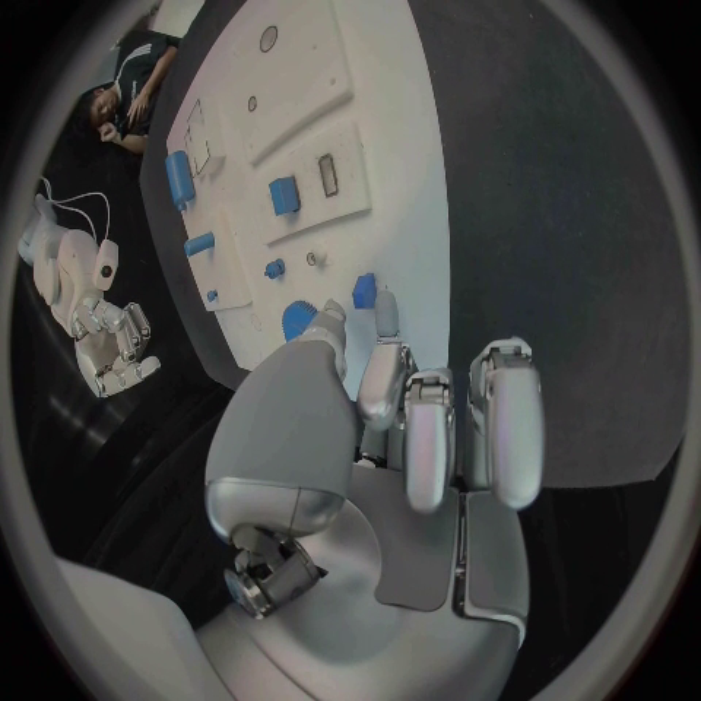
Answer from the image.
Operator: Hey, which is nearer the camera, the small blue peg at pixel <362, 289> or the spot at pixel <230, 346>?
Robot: The small blue peg at pixel <362, 289>.
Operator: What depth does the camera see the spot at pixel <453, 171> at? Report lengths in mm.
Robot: 100 mm.
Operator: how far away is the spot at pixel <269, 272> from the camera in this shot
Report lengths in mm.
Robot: 186 mm.
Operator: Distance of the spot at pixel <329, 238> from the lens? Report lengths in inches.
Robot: 6.3 in.
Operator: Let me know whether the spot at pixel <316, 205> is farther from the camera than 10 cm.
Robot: Yes.
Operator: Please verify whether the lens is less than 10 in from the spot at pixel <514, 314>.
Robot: Yes.
